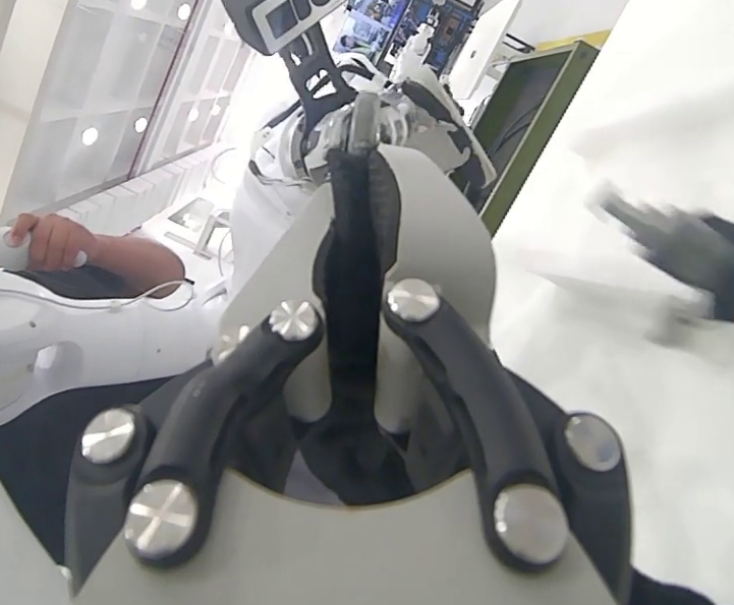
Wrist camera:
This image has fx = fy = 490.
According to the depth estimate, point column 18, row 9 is 3966 millimetres from the camera.
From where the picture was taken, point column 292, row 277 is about 99 millimetres away.
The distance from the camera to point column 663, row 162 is 366 millimetres.
